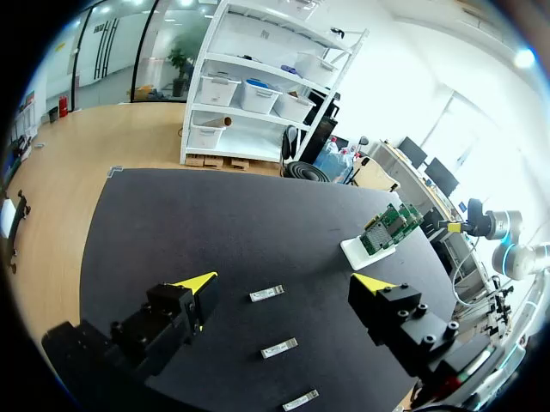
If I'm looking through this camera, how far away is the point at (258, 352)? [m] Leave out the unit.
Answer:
0.195
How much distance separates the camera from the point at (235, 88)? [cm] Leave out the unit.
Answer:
108.7
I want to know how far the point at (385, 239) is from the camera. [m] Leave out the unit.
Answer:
0.345
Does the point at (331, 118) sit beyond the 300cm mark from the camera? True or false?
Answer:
false
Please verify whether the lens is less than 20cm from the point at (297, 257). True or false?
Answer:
false
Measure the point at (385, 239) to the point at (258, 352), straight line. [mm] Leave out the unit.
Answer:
327
